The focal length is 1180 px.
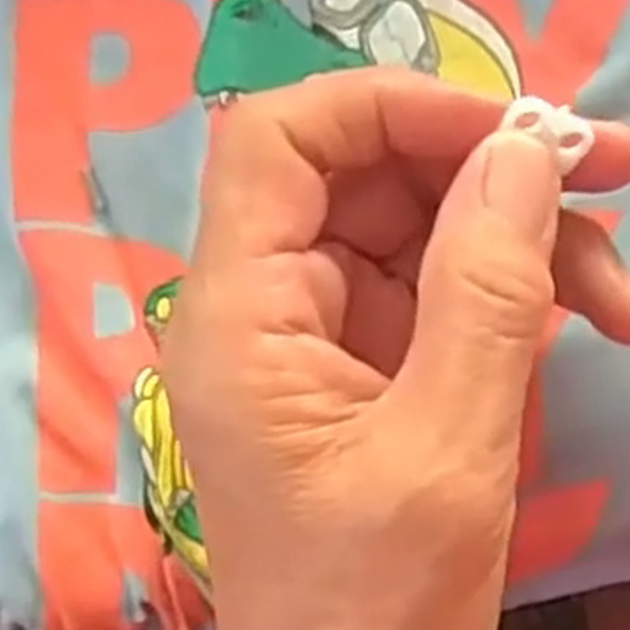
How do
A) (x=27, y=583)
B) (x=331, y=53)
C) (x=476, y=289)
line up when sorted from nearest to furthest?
(x=476, y=289), (x=27, y=583), (x=331, y=53)

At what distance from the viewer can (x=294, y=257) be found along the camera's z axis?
0.678 feet

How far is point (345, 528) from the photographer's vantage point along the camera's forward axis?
0.20 m

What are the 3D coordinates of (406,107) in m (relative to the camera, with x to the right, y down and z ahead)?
(0.016, -0.037, 0.208)

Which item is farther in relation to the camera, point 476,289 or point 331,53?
point 331,53

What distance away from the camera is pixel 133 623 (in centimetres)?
26.3

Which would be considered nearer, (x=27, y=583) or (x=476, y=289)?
(x=476, y=289)

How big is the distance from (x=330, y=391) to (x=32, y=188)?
11.1cm

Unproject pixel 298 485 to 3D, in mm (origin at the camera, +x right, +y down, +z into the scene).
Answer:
(-3, 28, 199)

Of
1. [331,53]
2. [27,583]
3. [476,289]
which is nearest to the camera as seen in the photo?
[476,289]

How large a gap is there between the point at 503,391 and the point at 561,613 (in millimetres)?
610

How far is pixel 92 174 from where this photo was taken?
28.3 cm

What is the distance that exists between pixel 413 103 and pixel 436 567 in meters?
0.08

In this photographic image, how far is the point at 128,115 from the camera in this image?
28.8 centimetres

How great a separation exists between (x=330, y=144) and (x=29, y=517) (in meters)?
0.11

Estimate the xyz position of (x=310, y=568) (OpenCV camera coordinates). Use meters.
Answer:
(-0.001, 0.042, 0.199)

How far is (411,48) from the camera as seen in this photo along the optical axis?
0.28 m

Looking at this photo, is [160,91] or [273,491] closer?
[273,491]

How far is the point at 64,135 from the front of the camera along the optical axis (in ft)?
0.93

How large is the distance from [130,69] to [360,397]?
12.4cm

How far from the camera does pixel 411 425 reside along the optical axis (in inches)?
7.65

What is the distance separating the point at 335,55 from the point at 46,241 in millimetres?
82

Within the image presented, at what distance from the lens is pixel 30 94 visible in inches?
11.33
